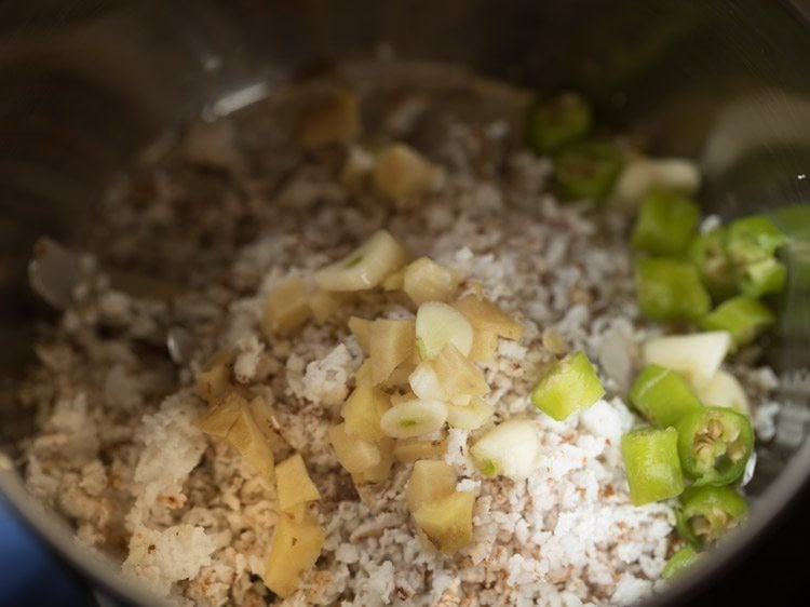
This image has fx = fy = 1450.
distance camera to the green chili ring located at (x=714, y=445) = 8 inches
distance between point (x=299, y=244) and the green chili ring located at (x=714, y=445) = 3 inches
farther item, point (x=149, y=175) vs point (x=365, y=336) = point (x=149, y=175)
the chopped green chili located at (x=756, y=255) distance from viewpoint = 9 inches
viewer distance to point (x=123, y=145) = 10 inches
